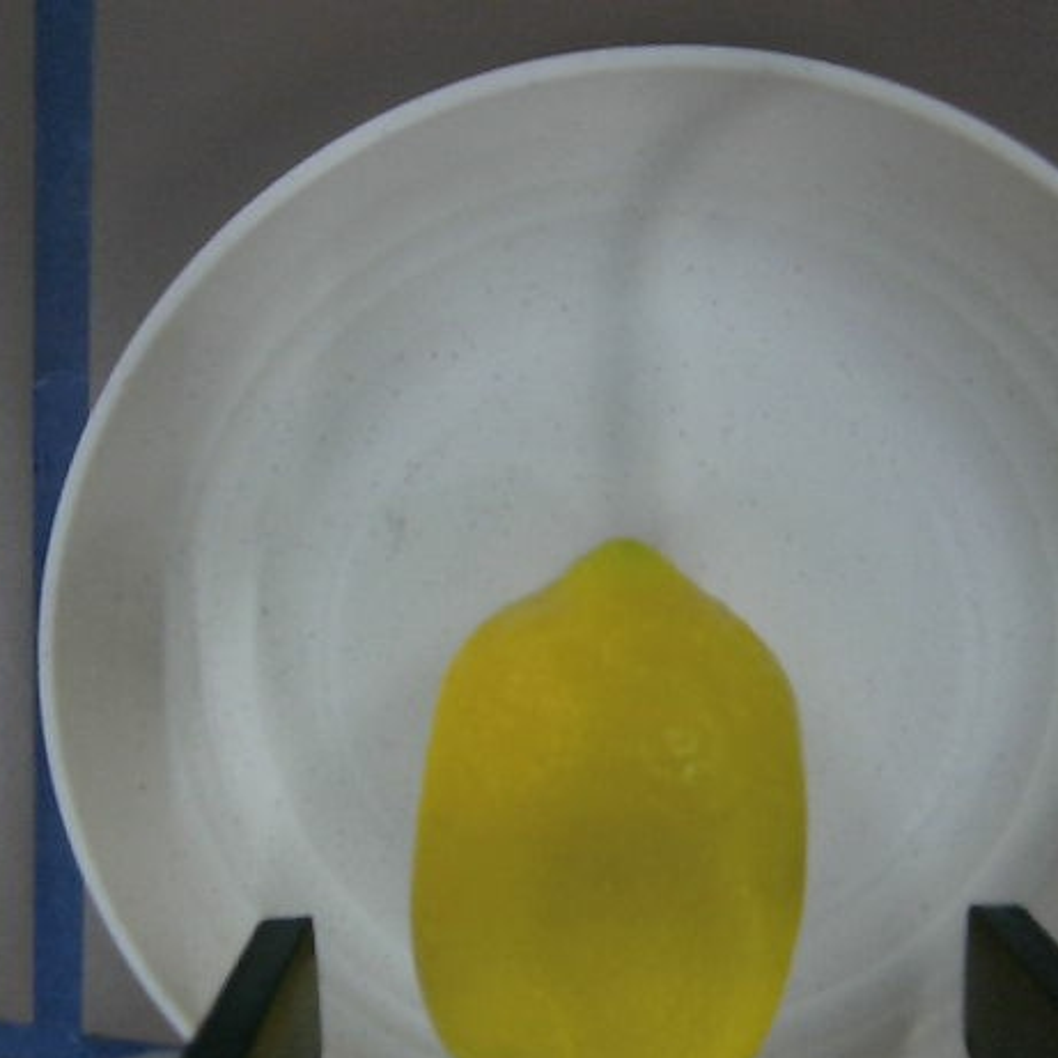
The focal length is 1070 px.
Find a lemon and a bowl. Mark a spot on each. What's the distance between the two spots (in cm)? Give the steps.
Lemon: pixel (609, 861), depth ≈ 13.6 cm
Bowl: pixel (747, 310), depth ≈ 17.6 cm
Difference in the image plane ≈ 8.3 cm
Depth difference = 17.6 − 13.6 = 4.0 cm
Straight-line distance = √(difference in the image plane² + depth difference²) = √(8.3² + 4.0²) = 9.2 cm
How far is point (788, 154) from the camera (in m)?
0.161
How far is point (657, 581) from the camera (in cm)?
15.2
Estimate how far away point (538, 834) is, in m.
0.138
